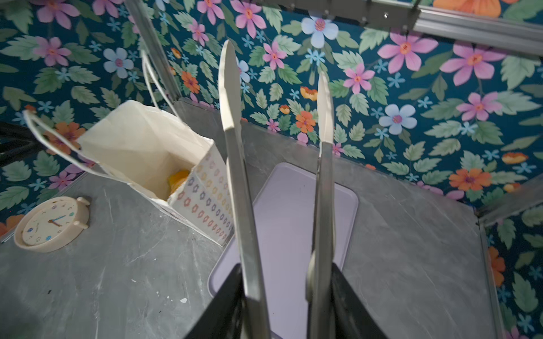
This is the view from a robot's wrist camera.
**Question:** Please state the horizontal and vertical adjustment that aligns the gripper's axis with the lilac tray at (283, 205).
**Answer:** Right: 0.4cm, down: 25.5cm

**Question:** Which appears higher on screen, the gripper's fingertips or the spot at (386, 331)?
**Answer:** The gripper's fingertips

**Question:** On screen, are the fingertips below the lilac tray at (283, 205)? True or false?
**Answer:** True

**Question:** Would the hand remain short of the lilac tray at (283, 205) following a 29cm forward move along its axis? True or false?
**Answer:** True

